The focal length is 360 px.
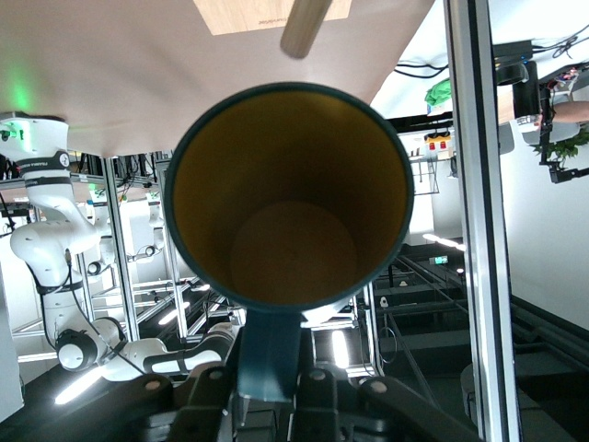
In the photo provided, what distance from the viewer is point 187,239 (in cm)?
12.1

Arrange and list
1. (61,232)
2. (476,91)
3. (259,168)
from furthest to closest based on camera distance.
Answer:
(61,232)
(476,91)
(259,168)

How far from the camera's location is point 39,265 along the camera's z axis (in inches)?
38.09

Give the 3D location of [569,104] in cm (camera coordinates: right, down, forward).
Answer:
(112.9, -50.0, 146.9)

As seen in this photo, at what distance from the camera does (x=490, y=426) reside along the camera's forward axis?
1.645ft

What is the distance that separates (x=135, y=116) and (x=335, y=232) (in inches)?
43.14

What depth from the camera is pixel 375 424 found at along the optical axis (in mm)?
104

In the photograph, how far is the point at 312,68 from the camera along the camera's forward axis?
0.87 metres

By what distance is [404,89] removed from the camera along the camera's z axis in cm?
118.3

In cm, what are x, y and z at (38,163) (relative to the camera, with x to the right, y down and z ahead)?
(-72.3, -17.1, 98.6)

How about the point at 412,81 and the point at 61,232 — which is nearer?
the point at 61,232

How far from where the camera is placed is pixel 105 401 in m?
0.10

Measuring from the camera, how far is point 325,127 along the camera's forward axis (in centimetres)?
13.9

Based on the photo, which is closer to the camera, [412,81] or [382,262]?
[382,262]

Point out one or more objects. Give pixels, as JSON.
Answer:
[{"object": "post", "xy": [305, 28]}]

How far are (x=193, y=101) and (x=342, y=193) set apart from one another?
961 mm

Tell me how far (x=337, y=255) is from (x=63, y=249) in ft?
3.47

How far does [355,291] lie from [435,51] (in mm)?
936
